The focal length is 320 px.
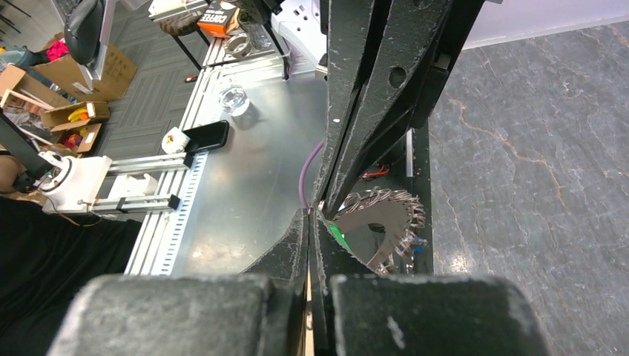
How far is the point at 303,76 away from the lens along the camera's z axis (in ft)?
2.55

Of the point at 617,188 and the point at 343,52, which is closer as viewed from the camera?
the point at 343,52

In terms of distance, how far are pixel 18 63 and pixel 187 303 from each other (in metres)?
3.59

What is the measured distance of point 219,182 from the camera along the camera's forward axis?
708 mm

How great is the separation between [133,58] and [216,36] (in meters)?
2.42

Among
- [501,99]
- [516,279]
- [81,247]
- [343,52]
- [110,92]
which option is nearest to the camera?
[343,52]

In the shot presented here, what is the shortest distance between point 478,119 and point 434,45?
499 millimetres

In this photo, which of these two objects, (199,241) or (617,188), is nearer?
(617,188)

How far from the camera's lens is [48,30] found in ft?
10.28

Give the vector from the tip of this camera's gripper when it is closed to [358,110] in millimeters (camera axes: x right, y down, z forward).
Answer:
(24, -50, 3)

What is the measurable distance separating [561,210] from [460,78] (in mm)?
301

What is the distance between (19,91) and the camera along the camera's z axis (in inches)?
93.59

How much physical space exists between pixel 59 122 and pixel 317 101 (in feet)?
8.79

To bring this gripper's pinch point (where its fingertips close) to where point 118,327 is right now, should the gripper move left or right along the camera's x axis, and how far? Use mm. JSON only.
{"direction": "left", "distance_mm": 17}

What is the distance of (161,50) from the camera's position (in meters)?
2.76

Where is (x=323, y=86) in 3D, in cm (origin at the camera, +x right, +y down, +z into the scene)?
(2.3, -21.3, 73.7)

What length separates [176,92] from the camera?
7.764 feet

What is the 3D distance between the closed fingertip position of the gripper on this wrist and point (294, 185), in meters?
0.48

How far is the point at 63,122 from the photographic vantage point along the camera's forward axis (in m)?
2.49

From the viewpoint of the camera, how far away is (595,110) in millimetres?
506

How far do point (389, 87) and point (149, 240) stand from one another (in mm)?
703

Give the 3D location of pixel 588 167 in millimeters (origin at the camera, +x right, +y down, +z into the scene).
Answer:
(411, -17, 472)

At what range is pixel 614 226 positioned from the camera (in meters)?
0.43

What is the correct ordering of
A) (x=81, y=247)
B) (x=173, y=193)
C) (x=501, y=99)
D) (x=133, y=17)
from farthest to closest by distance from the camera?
(x=133, y=17)
(x=81, y=247)
(x=173, y=193)
(x=501, y=99)

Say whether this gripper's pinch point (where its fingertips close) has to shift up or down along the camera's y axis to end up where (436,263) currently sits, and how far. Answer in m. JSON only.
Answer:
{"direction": "down", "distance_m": 0.111}

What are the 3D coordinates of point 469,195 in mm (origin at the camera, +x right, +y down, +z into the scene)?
(251, 27, 513)

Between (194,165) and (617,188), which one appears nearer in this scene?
(617,188)
